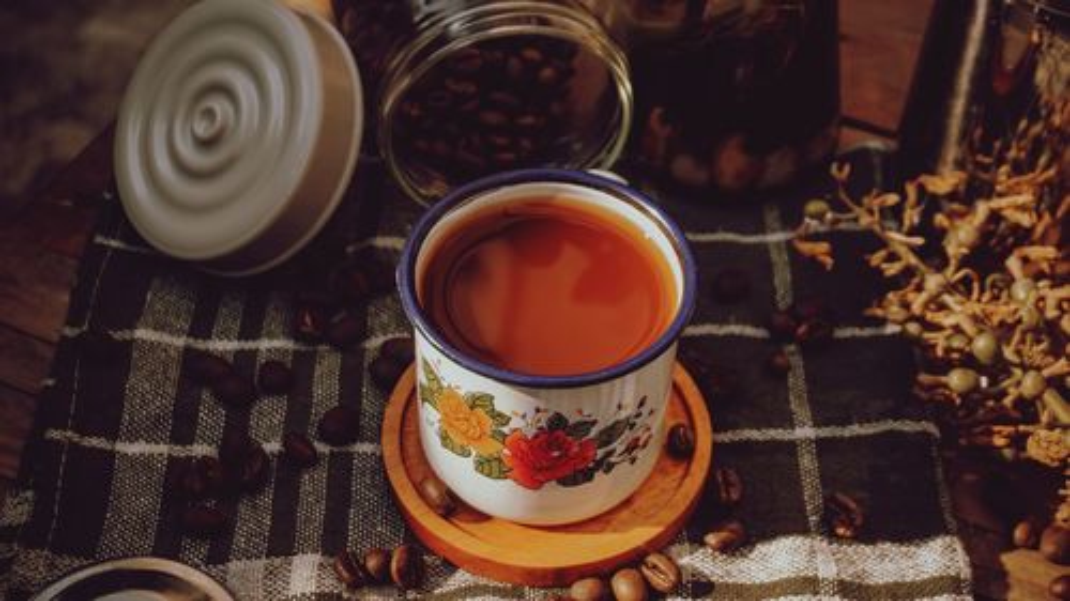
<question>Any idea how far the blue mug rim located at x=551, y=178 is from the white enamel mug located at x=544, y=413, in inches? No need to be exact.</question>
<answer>About 3 in.</answer>
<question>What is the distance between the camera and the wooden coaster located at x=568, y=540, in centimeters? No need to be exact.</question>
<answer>About 55 cm.</answer>
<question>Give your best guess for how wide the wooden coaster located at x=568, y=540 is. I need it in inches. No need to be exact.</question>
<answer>About 3 in.</answer>
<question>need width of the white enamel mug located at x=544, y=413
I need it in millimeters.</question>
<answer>About 68 mm.</answer>
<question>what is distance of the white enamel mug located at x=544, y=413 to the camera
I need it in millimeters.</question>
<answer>About 503 mm.</answer>
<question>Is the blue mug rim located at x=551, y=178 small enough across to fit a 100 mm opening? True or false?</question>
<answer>True.</answer>
